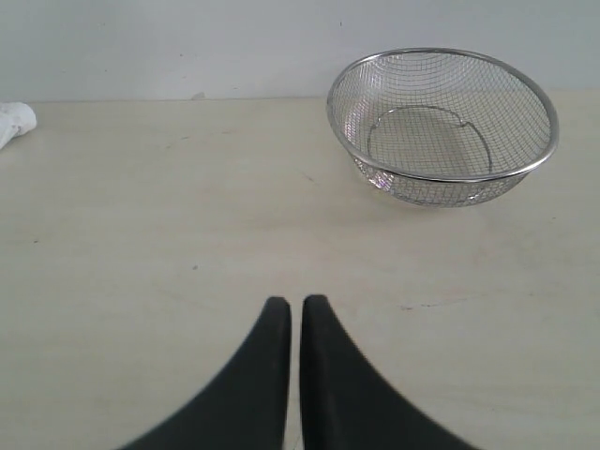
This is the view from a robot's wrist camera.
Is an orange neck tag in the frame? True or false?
False
